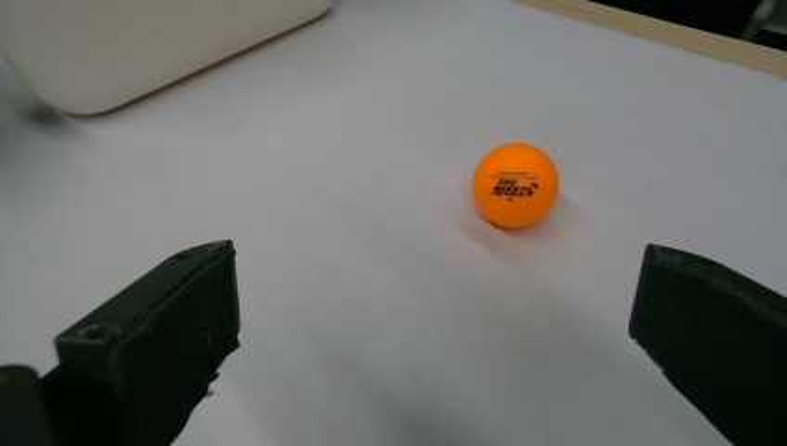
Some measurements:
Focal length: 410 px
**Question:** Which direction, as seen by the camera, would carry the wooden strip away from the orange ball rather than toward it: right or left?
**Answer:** right

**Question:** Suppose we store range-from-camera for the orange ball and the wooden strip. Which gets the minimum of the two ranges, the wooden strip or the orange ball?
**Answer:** the orange ball

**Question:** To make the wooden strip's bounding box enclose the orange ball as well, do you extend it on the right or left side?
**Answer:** left

